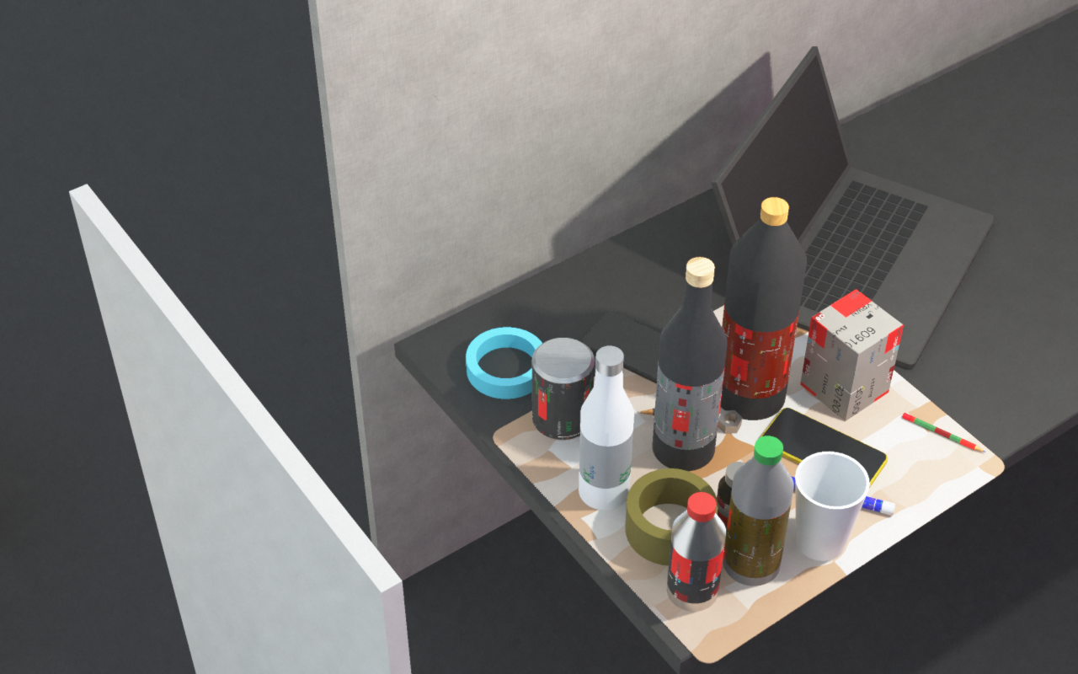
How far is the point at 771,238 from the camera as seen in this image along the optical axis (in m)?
1.900

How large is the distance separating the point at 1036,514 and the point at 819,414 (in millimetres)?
869

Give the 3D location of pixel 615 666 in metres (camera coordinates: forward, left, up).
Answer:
(2.590, -0.116, -0.502)

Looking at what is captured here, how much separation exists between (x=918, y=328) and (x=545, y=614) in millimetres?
809

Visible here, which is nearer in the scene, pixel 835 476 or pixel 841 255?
pixel 835 476

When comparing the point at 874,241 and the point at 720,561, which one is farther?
the point at 874,241

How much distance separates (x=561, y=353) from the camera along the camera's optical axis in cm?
201.1

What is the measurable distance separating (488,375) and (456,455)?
0.497m

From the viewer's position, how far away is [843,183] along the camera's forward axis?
237.3 centimetres

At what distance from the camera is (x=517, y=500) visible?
2.761 meters

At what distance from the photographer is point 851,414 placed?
2.081 meters

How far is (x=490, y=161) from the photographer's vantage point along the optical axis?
7.282ft

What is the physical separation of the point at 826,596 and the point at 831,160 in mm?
735

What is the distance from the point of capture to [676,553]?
183.2 centimetres

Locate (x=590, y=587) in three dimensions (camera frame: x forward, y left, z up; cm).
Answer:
(269.2, -8.2, -39.7)

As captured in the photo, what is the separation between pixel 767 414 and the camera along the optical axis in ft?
6.825

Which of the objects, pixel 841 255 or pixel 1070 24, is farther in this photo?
pixel 1070 24

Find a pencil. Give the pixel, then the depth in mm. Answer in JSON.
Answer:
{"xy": [941, 432], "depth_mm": 2061}
